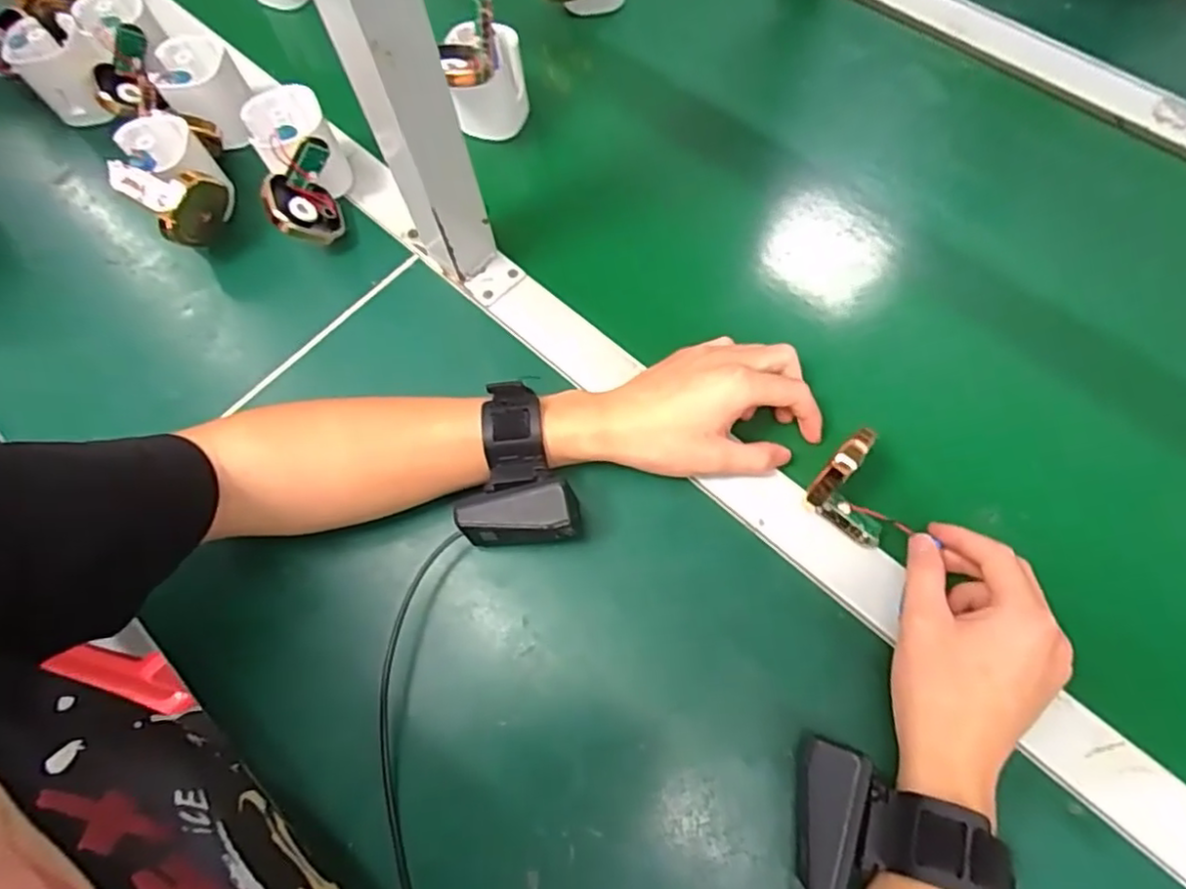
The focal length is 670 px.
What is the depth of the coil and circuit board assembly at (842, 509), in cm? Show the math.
Edges: (839, 447), (878, 547)
Real size ≈ 6.2 cm
Size in the image = √((878 - 839)² + (547 - 447)²) = 107 px
Distance = focal length · real size / size in the image = 670 · 6.2 / 107 = 38.8 cm
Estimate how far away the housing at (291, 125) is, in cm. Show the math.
Edges: (279, 84), (335, 198)
Real size ≈ 9.5 cm
Size in the image = √((335 - 279)² + (198 - 84)²) = 127 px
Distance = focal length · real size / size in the image = 670 · 9.5 / 127 = 50.1 cm
